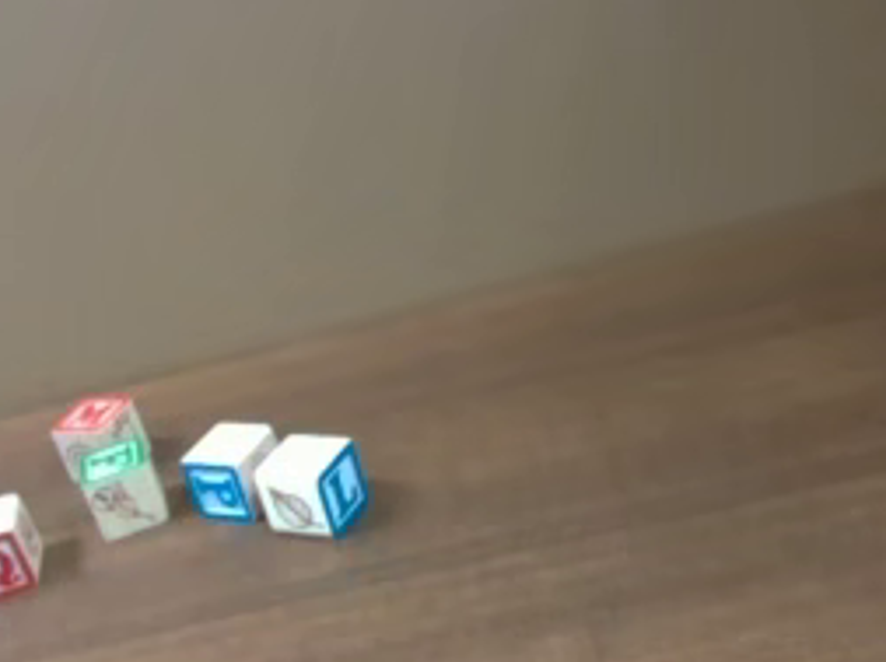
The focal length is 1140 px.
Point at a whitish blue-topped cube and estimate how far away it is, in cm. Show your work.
Location: (218, 464)
Opposite edges: (222, 520), (232, 422)
Span in the image = √((232 − 222)² + (520 − 422)²) = 99 px
True span ≈ 4.2 cm
Distance from the camera = focal length × true span ÷ span in the image = 1140 × 4.2 ÷ 99 = 48.4 cm
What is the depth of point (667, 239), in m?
0.630
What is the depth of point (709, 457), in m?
0.442
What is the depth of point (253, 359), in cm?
62.8
